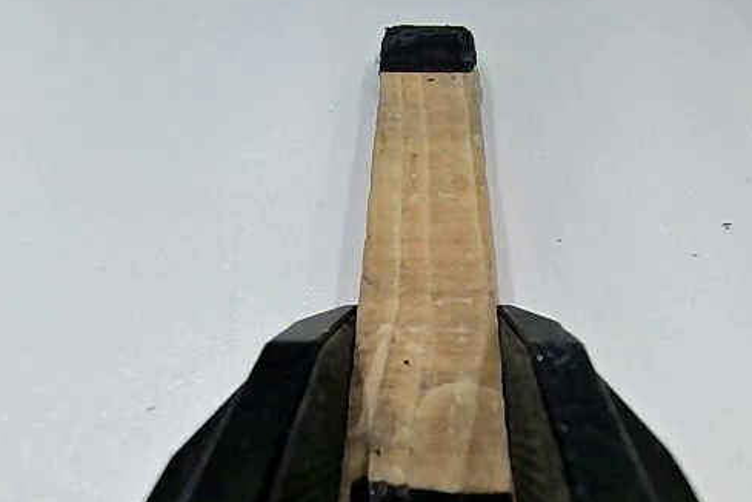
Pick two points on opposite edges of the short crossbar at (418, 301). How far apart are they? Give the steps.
Physical span ≈ 2.9 cm
Endpoints: (359, 301), (497, 301)
Apparent span = 497 − 359 = 138 px
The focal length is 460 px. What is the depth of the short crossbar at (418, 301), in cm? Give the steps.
Distance from the camera = focal length × physical span ÷ apparent span = 460 × 2.9 ÷ 138 = 9.7 cm
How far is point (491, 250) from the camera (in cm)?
10.6
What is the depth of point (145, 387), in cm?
9.4
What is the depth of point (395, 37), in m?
0.138
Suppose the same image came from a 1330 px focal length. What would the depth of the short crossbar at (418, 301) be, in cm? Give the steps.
Distance from the camera = focal length × physical span ÷ apparent span = 1330 × 2.9 ÷ 138 = 27.9 cm
